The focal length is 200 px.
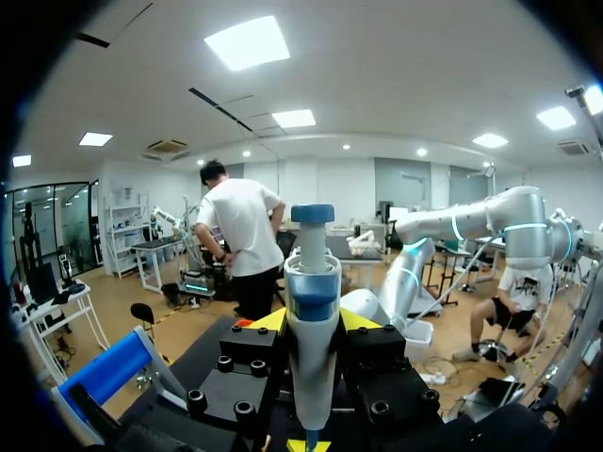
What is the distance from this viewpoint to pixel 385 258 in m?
4.329

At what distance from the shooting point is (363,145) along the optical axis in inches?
157.08

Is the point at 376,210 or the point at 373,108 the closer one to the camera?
the point at 373,108

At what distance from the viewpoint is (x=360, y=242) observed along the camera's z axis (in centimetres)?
222.3

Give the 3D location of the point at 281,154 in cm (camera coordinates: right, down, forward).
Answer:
(-77.6, -207.8, 481.2)

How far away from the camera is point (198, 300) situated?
2.300m

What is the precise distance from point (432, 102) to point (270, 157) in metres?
4.187

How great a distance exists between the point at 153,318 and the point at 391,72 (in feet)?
9.896

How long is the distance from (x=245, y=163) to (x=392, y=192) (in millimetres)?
4288

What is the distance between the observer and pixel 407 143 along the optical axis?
356.1cm

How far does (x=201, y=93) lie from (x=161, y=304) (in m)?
2.768

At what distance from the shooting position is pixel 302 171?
16.744 ft

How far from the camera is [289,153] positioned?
475.7 centimetres

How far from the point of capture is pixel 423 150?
383.1 centimetres

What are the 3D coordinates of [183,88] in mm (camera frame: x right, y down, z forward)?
(-1401, -1607, 1395)

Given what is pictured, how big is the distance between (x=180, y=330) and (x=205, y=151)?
3614mm

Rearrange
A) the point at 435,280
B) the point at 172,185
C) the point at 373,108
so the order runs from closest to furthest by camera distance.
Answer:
the point at 373,108
the point at 435,280
the point at 172,185

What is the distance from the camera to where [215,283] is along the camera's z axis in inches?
100.72

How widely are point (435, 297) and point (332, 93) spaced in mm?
2988

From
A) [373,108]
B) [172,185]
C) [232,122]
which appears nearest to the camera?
[373,108]

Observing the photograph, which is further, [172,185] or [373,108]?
[172,185]

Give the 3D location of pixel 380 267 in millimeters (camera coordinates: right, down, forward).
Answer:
(1360, 639, 3778)

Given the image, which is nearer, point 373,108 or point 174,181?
point 373,108
